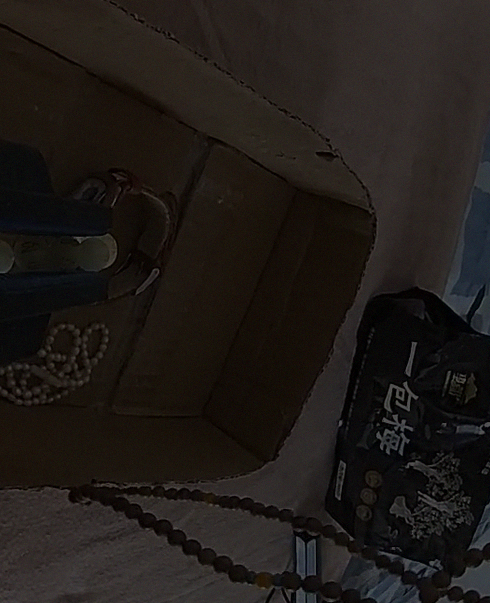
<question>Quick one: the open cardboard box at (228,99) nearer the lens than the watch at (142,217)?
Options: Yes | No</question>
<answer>Yes</answer>
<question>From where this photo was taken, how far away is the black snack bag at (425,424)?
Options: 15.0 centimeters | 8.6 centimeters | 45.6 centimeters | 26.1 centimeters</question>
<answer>45.6 centimeters</answer>
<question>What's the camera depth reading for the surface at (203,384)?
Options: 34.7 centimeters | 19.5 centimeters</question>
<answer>34.7 centimeters</answer>
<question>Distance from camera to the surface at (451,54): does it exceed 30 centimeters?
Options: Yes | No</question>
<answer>Yes</answer>
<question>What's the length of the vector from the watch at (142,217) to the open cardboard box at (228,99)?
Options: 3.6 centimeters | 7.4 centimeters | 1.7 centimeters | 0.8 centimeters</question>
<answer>7.4 centimeters</answer>
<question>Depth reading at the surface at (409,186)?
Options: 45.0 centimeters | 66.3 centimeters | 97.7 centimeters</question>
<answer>45.0 centimeters</answer>
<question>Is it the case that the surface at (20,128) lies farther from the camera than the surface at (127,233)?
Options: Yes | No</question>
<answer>No</answer>
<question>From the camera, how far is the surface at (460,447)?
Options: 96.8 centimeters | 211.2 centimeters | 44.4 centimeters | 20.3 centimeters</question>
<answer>44.4 centimeters</answer>
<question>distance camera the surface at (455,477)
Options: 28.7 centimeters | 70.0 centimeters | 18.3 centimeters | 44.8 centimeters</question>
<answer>44.8 centimeters</answer>
